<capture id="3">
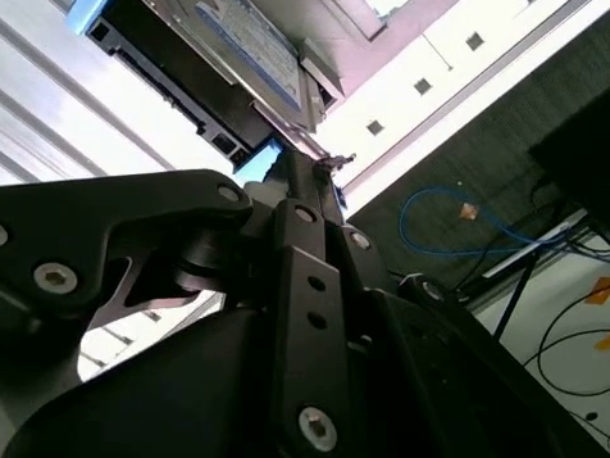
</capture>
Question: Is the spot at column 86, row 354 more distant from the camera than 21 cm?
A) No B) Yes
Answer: B

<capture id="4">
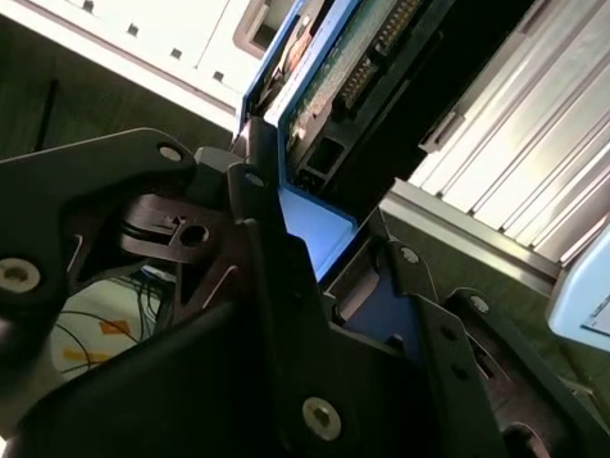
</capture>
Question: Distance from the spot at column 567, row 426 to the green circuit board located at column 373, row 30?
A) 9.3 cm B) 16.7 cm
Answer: A

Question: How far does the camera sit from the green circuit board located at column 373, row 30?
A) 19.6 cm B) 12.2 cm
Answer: B

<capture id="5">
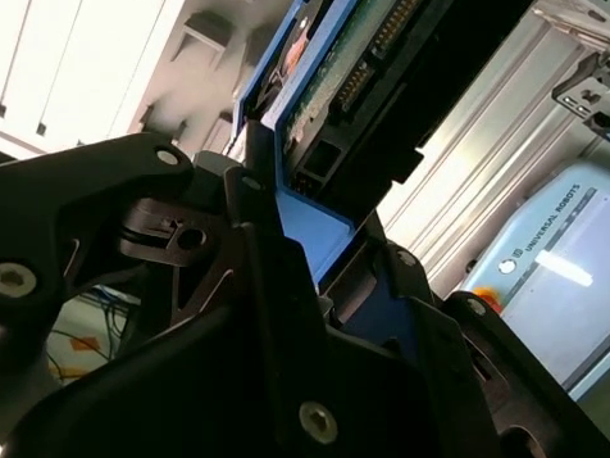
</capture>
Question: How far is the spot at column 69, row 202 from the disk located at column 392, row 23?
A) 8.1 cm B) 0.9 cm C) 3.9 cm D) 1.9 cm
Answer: A

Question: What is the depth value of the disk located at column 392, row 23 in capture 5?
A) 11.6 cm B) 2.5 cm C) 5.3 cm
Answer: A

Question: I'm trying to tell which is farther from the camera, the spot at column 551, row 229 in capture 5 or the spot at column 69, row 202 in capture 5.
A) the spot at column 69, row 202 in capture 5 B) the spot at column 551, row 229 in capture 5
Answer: B

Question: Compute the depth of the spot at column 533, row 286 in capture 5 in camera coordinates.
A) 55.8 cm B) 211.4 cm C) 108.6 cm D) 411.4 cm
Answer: A

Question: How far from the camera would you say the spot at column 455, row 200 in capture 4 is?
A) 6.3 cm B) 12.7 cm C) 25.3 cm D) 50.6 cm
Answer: D

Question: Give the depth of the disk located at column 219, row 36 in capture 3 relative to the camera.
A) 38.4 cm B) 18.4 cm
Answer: B

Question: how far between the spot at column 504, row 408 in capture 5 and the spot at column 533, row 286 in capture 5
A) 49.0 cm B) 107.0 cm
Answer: A

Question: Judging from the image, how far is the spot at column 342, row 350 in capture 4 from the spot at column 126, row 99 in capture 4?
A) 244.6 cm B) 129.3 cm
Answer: B

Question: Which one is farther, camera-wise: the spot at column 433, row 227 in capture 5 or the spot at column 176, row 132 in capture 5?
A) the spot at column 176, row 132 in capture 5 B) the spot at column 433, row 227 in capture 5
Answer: B

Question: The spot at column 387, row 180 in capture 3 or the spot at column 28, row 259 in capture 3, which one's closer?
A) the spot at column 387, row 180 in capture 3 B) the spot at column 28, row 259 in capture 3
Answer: B

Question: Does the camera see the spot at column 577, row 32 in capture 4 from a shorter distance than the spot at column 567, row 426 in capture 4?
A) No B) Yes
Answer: A

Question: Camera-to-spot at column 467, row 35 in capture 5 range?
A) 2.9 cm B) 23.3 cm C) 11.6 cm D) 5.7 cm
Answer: C

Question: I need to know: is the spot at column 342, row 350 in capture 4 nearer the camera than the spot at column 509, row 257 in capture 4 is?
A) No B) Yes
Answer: B

